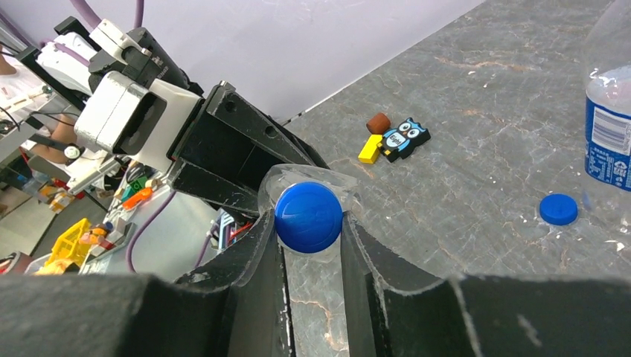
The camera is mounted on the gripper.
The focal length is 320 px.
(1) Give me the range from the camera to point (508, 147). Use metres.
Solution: 0.393 metres
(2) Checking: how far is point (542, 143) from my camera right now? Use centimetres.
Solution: 37.3 centimetres
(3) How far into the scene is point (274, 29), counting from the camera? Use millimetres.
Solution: 674 millimetres
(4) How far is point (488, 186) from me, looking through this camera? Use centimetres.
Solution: 37.4 centimetres
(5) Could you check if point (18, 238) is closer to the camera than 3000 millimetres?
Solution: nope
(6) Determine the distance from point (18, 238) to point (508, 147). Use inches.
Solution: 218.4 inches
